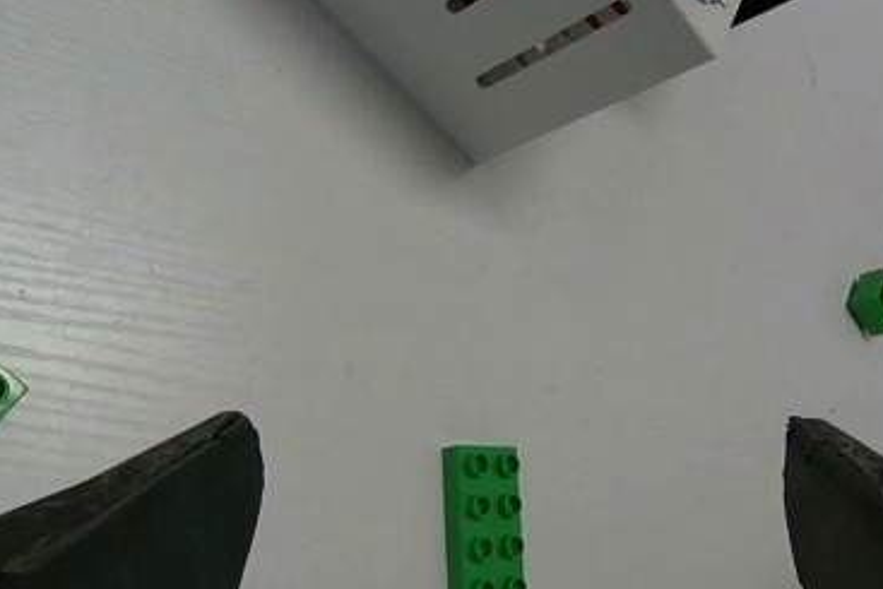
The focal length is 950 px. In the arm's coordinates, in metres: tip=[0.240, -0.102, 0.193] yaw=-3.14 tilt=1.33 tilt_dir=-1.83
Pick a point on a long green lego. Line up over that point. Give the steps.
Long green lego: at (482, 491)
Where the gripper would land: (72, 529)
Gap right in the picture ≈ 0.145 m
Gap up in the picture ≈ 0.028 m
Picture right, in the arm's axes = (cos(yaw), sin(yaw)) = (cos(-3.14), sin(-3.14)) = (-1.000, -0.002)
Picture up, in the arm's axes = (-sin(yaw), cos(yaw)) = (0.002, -1.000)
Move = gap right · picture right + gap up · picture up = 0.145 · (-1.000, -0.002) + 0.028 · (0.002, -1.000) = (-0.145, -0.028) m
New position = tip + move = (0.240, -0.102) + (-0.145, -0.028) = (0.095, -0.130) m
Length of the move = √((-0.145)² + (-0.028)²) = 0.148 m
Lined up to begin with (within 0.02 m)? 0.148 ≥ 0.02, so no
